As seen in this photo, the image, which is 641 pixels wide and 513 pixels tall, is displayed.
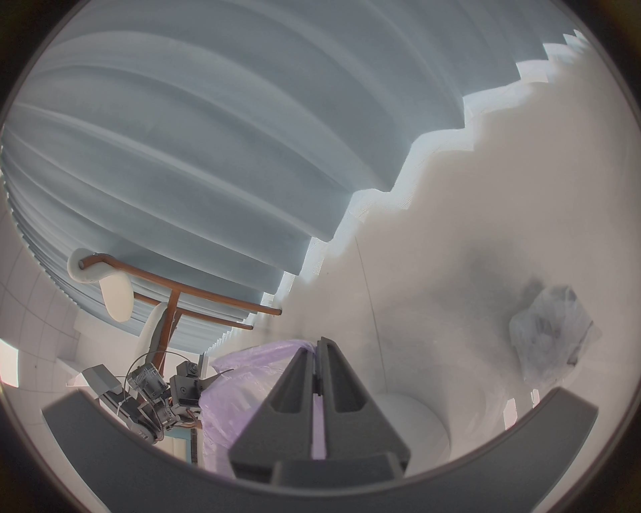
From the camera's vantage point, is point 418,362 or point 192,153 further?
point 192,153

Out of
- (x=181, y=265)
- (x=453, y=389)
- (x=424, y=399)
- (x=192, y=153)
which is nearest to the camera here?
(x=453, y=389)

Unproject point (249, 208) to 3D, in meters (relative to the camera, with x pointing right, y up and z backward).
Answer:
(-0.200, 0.138, -0.462)

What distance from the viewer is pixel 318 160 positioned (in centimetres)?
37.0

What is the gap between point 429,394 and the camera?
0.175 metres

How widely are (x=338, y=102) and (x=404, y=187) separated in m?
0.226

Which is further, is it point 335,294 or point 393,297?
point 335,294

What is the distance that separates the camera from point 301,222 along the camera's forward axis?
0.428 metres

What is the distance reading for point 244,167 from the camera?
0.326 metres

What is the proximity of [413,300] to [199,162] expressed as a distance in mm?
477

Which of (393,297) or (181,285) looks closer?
(393,297)

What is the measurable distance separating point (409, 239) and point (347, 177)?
21.2 cm

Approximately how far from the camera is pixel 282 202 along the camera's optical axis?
0.383m

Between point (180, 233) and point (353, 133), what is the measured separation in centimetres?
59.9

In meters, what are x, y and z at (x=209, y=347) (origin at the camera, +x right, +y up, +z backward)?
(-1.400, -1.147, -1.803)

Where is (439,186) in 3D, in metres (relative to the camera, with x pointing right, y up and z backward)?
(0.229, 0.134, -0.276)

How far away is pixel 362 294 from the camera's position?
353 mm

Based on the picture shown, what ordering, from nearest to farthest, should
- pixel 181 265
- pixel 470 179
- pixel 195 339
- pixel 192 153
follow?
pixel 470 179, pixel 192 153, pixel 181 265, pixel 195 339

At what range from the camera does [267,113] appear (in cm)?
25.9

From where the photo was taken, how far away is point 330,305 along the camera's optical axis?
0.427m

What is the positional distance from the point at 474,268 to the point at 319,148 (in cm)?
35.1

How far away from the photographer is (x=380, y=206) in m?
0.400

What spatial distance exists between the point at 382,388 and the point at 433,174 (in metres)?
0.413
